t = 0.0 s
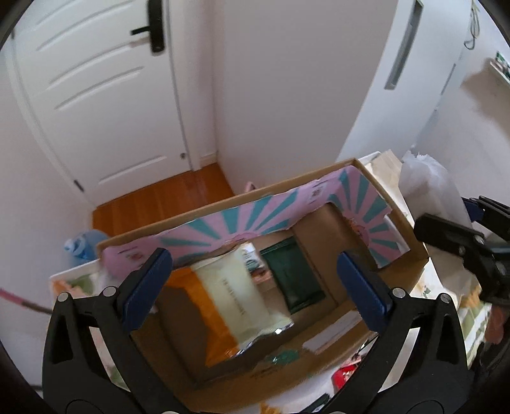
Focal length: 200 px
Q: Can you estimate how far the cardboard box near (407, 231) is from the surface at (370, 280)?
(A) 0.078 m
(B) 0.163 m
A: (B) 0.163 m
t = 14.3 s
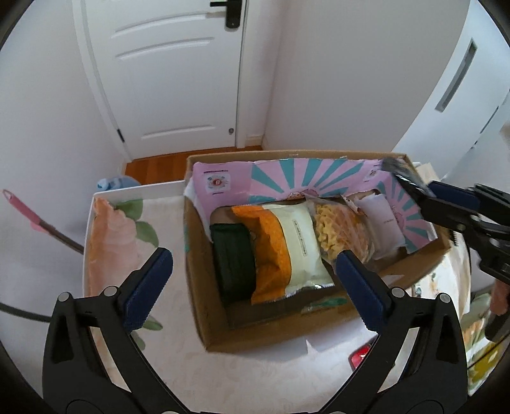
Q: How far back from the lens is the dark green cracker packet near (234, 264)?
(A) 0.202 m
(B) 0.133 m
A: (A) 0.202 m
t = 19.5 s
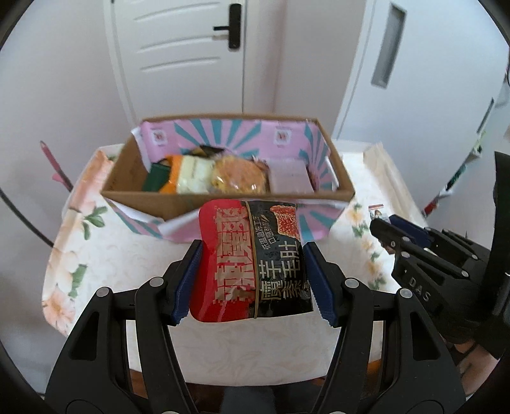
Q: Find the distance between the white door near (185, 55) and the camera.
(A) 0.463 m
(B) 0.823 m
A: (B) 0.823 m
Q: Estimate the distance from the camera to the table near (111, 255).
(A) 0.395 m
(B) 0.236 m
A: (B) 0.236 m
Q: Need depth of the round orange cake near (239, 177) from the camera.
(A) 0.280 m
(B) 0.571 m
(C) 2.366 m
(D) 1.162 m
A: (A) 0.280 m
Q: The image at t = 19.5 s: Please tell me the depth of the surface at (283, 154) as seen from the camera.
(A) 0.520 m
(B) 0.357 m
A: (B) 0.357 m
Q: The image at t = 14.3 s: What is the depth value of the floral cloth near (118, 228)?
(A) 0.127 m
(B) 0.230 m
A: (B) 0.230 m
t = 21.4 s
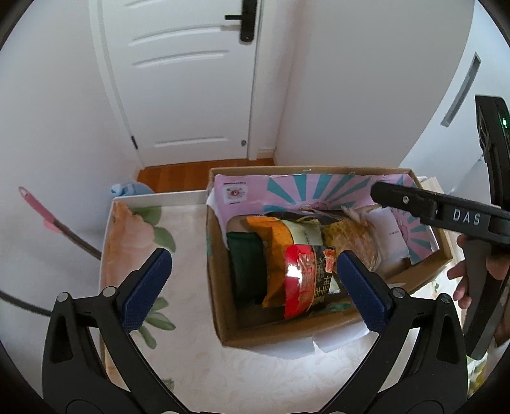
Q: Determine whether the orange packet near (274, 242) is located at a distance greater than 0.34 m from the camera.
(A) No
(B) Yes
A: (A) No
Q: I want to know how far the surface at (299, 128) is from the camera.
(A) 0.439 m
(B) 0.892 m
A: (B) 0.892 m
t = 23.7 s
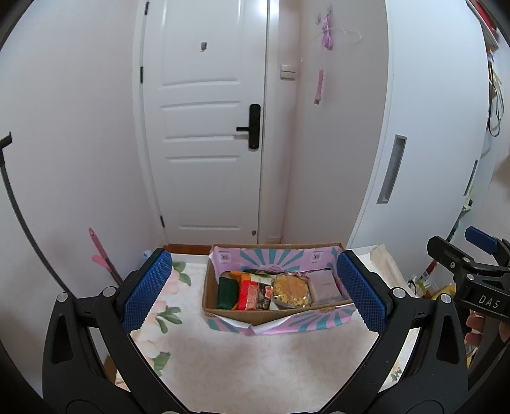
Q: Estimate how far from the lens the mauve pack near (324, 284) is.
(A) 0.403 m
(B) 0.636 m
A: (A) 0.403 m
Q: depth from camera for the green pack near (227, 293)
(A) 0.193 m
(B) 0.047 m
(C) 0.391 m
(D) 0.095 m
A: (C) 0.391 m
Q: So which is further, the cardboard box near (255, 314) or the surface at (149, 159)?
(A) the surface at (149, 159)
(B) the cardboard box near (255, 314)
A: (A) the surface at (149, 159)
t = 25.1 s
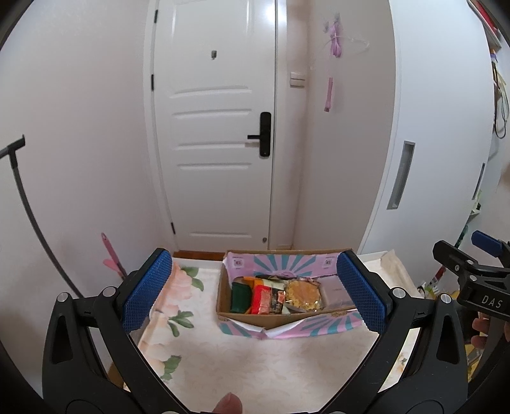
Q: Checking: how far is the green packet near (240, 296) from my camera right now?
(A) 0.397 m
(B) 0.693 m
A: (A) 0.397 m
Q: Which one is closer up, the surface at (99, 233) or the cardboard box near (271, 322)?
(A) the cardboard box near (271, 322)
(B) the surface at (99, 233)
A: (A) the cardboard box near (271, 322)
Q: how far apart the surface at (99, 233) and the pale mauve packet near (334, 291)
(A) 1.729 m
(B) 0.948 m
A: (B) 0.948 m
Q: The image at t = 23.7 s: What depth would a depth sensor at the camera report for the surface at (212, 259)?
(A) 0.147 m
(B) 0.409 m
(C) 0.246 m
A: (B) 0.409 m
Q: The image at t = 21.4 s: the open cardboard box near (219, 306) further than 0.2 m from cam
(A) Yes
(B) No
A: (B) No
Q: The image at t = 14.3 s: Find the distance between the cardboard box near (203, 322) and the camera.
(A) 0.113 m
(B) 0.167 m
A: (A) 0.113 m
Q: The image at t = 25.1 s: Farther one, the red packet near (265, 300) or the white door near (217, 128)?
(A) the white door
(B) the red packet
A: (A) the white door
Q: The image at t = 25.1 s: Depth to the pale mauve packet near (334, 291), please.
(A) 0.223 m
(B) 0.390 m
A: (B) 0.390 m
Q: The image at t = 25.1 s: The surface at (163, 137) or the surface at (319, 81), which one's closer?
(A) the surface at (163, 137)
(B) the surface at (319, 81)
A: (B) the surface at (319, 81)
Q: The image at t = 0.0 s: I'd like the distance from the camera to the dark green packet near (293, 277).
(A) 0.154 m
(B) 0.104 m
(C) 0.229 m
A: (C) 0.229 m
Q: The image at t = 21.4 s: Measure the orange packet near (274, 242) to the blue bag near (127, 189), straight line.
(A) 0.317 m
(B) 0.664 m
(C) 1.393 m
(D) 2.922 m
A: (B) 0.664 m
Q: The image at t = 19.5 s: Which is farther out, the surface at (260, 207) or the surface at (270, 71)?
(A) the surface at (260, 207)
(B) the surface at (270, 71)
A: (B) the surface at (270, 71)
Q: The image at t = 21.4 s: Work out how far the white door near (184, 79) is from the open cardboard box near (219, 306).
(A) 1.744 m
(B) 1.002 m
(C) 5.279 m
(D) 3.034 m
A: (B) 1.002 m
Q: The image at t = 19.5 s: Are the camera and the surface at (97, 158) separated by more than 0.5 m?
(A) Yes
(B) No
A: (B) No
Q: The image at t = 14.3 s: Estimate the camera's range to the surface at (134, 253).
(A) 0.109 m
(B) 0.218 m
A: (B) 0.218 m
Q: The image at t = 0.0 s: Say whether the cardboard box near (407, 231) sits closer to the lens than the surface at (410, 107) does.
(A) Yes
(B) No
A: (A) Yes
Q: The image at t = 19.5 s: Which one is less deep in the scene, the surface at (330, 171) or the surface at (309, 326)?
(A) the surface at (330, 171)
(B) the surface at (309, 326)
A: (B) the surface at (309, 326)
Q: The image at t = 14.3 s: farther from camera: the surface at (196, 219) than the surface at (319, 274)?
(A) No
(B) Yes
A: (A) No
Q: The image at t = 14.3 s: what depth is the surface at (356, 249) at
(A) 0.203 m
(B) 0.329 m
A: (A) 0.203 m
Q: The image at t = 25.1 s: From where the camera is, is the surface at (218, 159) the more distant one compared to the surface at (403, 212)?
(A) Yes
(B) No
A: (A) Yes
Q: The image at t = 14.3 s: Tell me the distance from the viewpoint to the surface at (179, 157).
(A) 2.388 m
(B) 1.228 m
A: (B) 1.228 m
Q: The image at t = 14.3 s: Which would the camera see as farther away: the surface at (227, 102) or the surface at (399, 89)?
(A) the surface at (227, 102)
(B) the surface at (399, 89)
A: (A) the surface at (227, 102)
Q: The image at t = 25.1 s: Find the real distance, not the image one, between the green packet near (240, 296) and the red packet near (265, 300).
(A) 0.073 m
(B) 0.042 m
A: (A) 0.073 m
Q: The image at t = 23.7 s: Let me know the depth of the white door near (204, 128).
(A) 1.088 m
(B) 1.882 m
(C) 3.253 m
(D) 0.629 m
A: (A) 1.088 m
